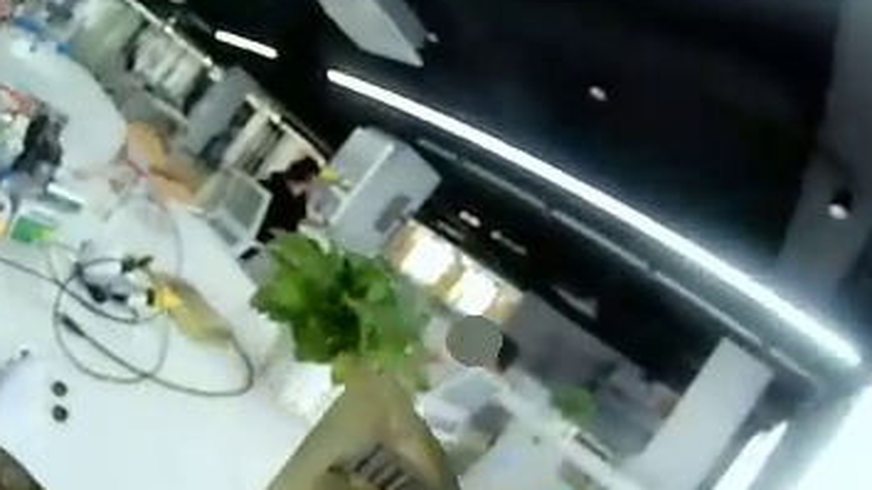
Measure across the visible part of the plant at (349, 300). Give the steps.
Physical size: about 20.5 cm
Opposite edges: (330, 365), (363, 256)
Size in pixels = sqrt((363 - 330)^2 + (365 - 256)^2) = 114 px
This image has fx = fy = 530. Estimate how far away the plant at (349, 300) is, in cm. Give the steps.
Depth = focal length * physical size / size in pixels = 530 * 20.5 / 114 = 95.3 cm
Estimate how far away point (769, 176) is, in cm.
270.5
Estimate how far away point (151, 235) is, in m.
1.13
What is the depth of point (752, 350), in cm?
483.7
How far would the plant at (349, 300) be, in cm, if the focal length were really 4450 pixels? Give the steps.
Depth = focal length * physical size / size in pixels = 4450 * 20.5 / 114 = 800.2 cm
